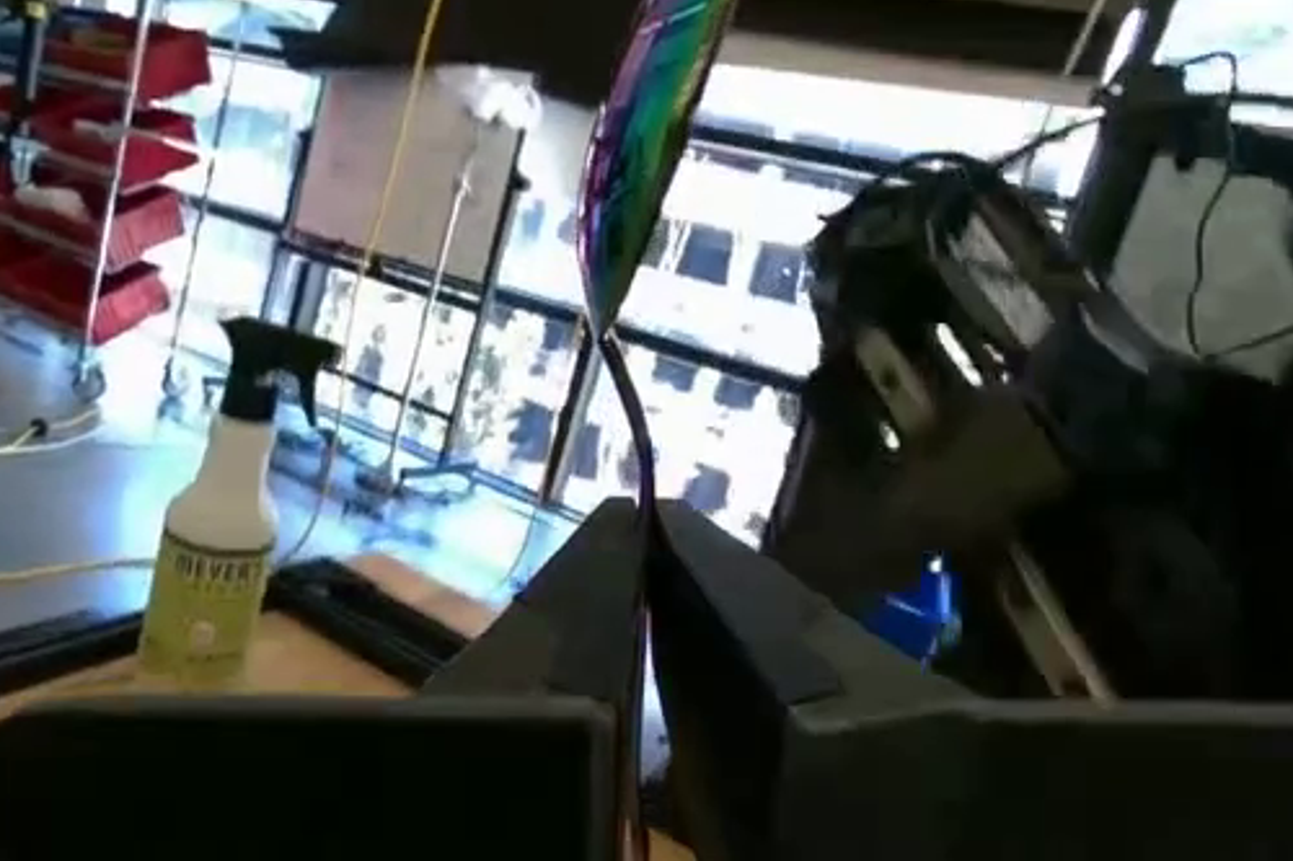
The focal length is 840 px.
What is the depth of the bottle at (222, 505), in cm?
50.8
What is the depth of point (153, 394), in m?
3.602
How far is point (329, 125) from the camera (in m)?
3.441
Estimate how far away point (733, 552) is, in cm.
8.8
